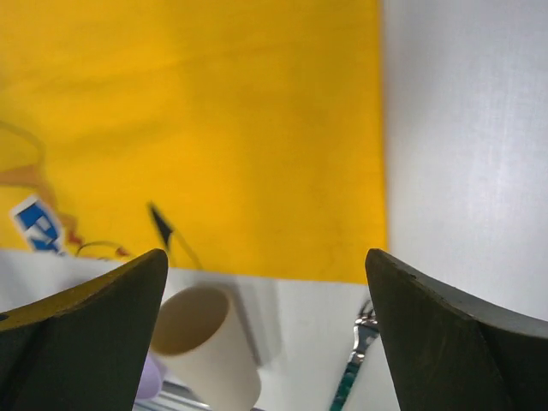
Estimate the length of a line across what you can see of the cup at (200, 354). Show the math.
Real size ≈ 8.1 cm
Edges: (167, 366), (247, 339)
Size in pixels = √((247 - 167)² + (366 - 339)²) = 84 px
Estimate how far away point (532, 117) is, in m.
0.181
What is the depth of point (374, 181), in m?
0.229
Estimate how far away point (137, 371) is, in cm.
11.7
